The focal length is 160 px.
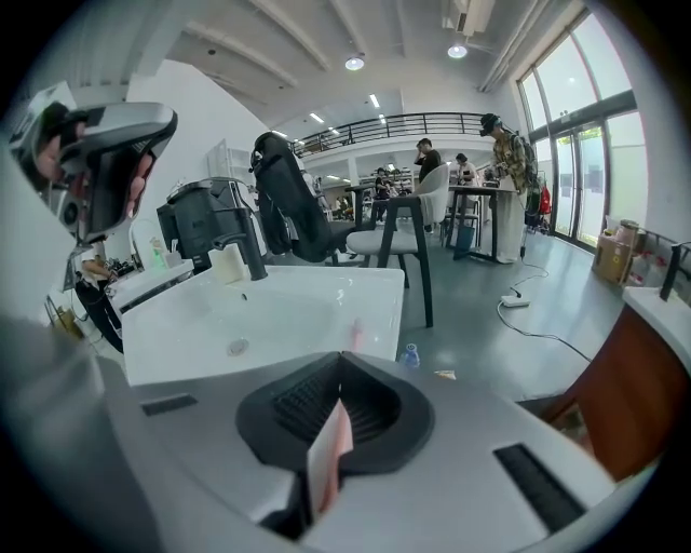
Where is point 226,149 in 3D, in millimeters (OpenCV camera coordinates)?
(-1764, -1852, 1755)

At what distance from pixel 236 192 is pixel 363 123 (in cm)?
523.0

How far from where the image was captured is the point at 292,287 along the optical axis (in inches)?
13.27

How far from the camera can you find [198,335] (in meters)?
0.354

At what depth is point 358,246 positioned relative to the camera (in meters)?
0.688

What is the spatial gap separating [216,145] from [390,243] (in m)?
3.026

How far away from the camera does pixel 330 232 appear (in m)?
0.947

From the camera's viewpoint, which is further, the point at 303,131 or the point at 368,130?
the point at 303,131

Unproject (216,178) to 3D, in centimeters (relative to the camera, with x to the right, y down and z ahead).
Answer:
(-102.5, -76.0, 99.6)

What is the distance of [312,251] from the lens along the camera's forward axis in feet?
3.295

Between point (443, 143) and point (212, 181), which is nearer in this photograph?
point (212, 181)

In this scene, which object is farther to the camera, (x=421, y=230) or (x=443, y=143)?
(x=443, y=143)

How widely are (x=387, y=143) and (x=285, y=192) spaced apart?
5013 mm

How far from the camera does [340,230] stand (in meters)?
1.009

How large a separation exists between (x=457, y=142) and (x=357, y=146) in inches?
117.27

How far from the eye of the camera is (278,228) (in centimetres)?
229.9

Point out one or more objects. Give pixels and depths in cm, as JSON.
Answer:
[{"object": "pale cup", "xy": [227, 261], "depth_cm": 37.7}, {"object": "small bottle", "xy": [408, 355], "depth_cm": 47.1}]

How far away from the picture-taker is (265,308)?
0.339 m
